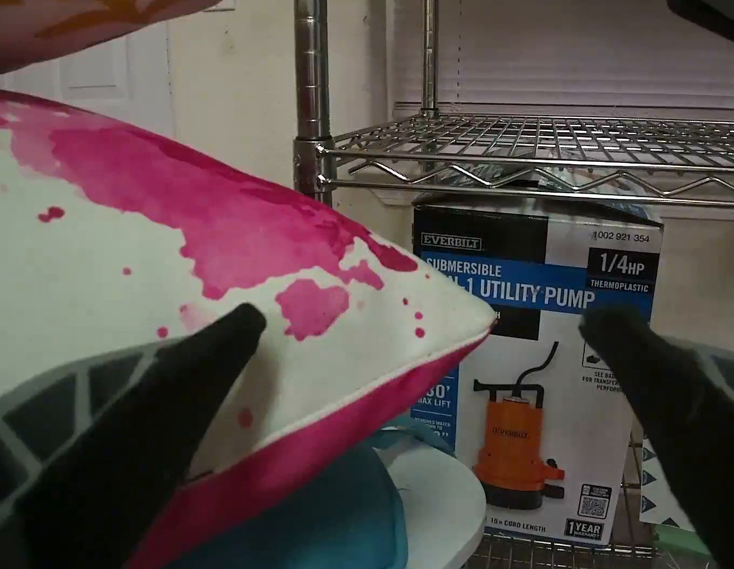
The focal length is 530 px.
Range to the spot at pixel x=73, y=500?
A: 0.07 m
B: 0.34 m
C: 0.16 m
A: 0.07 m
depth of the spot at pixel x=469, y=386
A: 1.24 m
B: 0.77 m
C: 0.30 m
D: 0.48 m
D: 0.48 m
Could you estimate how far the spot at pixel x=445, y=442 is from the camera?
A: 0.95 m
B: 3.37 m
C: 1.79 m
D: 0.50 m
D: 0.50 m
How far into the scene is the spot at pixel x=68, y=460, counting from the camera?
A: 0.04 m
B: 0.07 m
B: 0.07 m
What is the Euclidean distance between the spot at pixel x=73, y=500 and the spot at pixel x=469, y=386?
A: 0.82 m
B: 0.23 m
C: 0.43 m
C: 0.43 m
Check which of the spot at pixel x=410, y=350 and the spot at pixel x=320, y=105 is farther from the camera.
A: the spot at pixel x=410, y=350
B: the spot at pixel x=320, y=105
B: the spot at pixel x=320, y=105
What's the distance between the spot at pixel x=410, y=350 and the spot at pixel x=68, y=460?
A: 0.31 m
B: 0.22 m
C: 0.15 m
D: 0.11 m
D: 0.11 m
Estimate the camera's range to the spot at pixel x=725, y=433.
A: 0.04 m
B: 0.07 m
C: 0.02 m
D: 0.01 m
B: 0.07 m
